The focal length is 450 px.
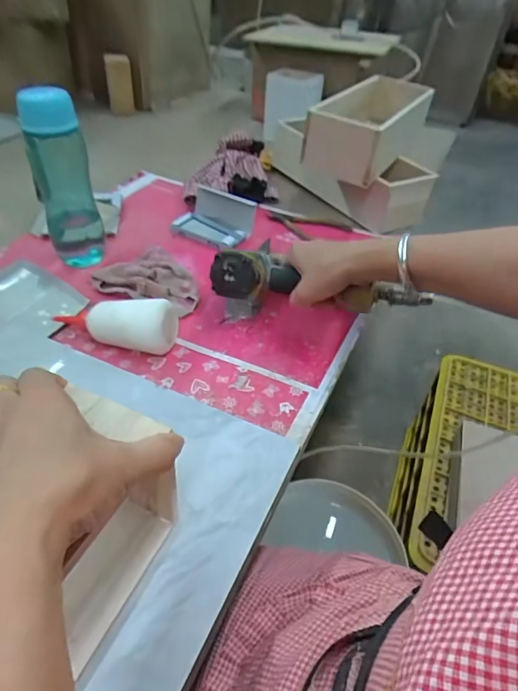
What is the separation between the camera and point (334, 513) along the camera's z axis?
0.76 m

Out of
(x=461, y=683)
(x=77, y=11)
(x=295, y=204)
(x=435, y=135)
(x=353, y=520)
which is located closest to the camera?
(x=461, y=683)

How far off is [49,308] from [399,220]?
62.0 cm

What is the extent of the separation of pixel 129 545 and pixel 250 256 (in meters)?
0.33

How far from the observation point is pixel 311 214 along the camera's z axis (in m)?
0.87

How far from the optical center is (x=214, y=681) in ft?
1.27

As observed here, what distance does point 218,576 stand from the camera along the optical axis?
35.4 cm

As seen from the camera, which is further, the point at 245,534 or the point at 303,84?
the point at 303,84

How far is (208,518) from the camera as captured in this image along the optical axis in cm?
38.7

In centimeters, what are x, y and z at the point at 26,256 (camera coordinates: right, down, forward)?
(-37.2, -14.2, 72.7)

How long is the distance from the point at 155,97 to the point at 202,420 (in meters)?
1.25

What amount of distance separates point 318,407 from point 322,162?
1.609 ft

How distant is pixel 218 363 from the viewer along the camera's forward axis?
54.5cm

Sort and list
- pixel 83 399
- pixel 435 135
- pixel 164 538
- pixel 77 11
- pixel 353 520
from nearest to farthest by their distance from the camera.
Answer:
pixel 83 399 < pixel 164 538 < pixel 353 520 < pixel 77 11 < pixel 435 135

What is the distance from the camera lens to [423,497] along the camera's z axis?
88.2 centimetres

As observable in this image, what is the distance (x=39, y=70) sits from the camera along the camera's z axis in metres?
1.06

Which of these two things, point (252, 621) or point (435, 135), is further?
point (435, 135)

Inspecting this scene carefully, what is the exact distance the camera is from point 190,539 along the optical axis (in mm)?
374

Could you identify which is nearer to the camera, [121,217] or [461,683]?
[461,683]

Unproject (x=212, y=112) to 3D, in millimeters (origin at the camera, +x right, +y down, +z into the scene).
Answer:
(-131, -664, 1292)

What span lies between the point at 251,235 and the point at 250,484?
0.47 m

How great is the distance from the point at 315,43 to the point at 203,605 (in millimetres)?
1220

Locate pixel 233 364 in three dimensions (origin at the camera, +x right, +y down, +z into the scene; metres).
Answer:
(-0.030, 0.023, 0.547)
